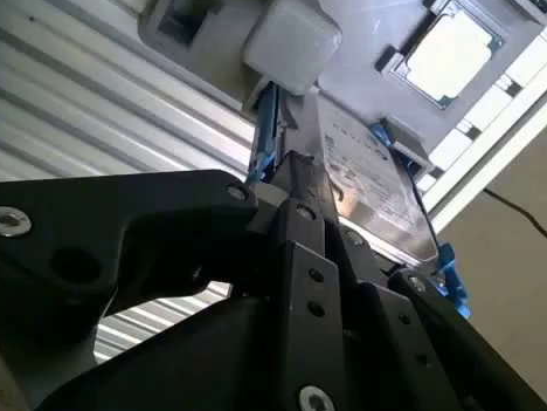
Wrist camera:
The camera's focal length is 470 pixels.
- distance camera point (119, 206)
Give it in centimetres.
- 8.8 centimetres
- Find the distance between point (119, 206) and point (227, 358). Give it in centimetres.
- 3.5 centimetres
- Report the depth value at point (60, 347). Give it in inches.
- 2.8 inches
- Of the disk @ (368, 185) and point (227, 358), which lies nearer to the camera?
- point (227, 358)
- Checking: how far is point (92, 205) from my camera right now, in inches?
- 3.4 inches
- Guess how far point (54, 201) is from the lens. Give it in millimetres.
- 81 millimetres
